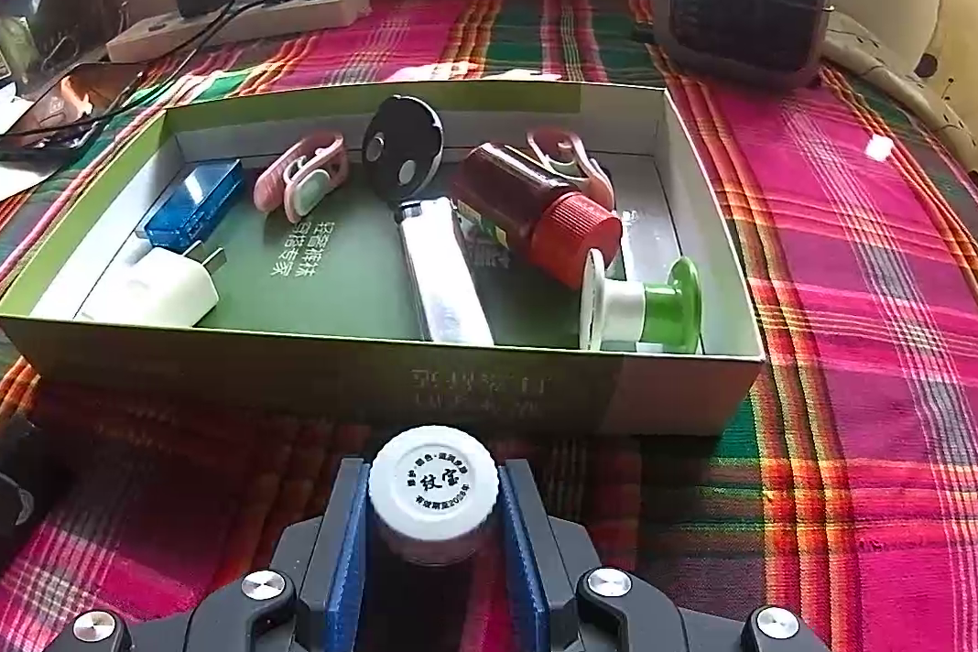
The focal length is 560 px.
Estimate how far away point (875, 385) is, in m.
0.145
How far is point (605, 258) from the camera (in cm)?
17.0
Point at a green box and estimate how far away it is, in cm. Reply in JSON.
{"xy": [393, 375], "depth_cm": 14.0}
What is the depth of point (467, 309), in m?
0.168
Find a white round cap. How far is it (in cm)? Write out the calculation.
Pixel: (433, 483)
Edges: (369, 495), (497, 495)
Size in pixels = 497 - 369 = 128 px
Actual size ≈ 2.5 cm
Distance from the camera = focal length · actual size / size in pixels = 560 · 2.5 / 128 = 10.9 cm
